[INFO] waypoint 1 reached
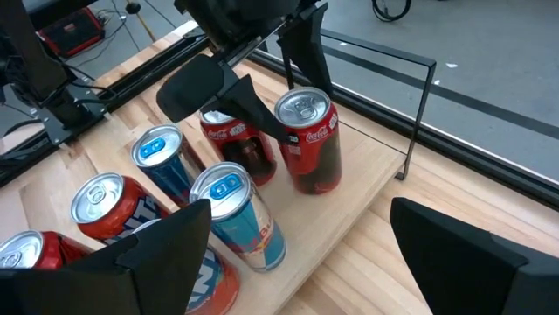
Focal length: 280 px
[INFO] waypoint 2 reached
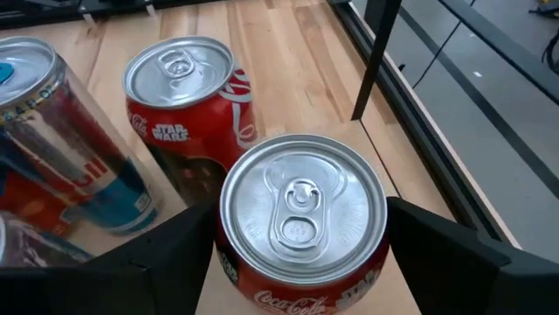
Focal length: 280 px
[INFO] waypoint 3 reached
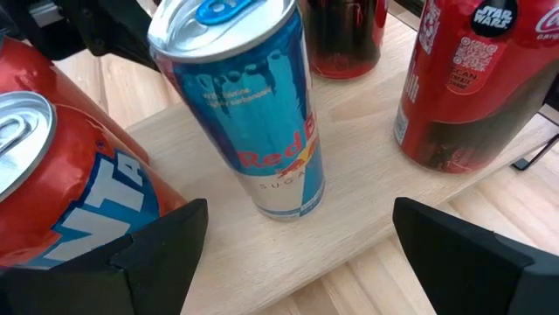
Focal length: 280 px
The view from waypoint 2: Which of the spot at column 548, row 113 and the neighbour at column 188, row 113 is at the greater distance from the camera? spot at column 548, row 113
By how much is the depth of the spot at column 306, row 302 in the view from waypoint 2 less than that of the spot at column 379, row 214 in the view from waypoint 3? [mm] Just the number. 100
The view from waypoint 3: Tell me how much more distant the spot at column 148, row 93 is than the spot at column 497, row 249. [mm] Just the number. 291
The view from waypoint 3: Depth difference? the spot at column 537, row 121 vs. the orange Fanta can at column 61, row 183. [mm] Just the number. 102
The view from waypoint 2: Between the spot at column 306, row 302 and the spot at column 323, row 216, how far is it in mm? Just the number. 26
